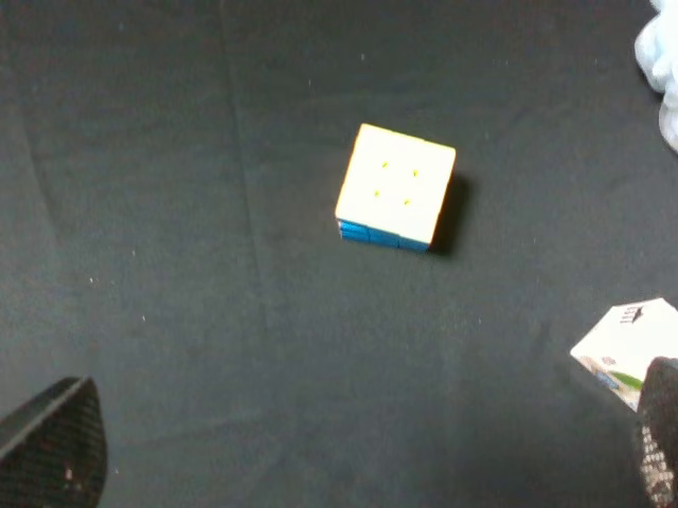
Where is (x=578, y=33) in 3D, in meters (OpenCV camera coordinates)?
(0.160, -0.145, 0.432)

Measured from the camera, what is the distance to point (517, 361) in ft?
1.32

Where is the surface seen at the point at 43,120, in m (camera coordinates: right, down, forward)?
(-0.191, -0.085, 0.423)

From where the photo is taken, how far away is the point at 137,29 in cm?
43.2

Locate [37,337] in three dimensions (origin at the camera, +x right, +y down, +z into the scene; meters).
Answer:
(-0.187, 0.054, 0.404)

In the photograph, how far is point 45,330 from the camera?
405mm

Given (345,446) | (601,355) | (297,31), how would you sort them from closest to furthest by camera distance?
1. (601,355)
2. (345,446)
3. (297,31)

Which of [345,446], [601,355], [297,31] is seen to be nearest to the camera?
[601,355]

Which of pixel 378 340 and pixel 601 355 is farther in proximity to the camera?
pixel 378 340

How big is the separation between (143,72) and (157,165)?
0.06m

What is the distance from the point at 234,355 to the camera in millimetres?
402

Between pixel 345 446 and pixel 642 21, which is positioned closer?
pixel 345 446

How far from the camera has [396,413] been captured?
0.40 metres

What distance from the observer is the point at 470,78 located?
0.43 meters

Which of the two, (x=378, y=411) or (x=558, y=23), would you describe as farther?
(x=558, y=23)

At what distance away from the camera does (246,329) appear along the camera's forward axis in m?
0.41

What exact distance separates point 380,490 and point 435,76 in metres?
0.27

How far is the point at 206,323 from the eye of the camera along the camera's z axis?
40.5cm

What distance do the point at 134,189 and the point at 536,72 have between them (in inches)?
10.79

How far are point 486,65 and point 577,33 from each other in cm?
6.5

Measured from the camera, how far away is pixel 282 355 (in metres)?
0.40

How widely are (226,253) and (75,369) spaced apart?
0.380ft
